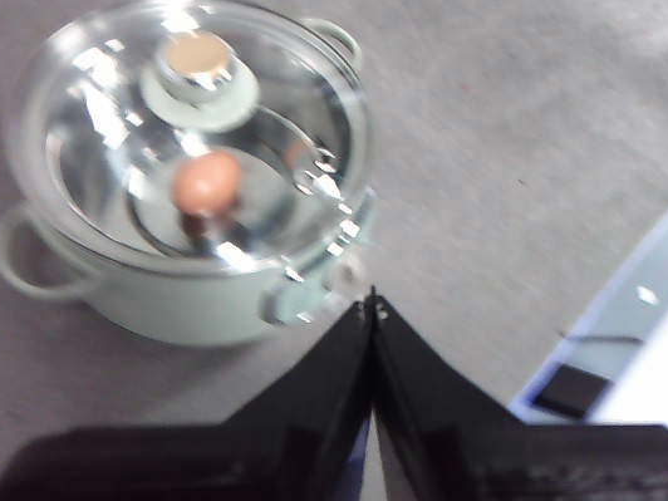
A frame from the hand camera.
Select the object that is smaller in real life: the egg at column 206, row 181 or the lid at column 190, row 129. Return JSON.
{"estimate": "egg"}
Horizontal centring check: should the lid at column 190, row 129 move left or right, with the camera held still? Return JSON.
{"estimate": "right"}
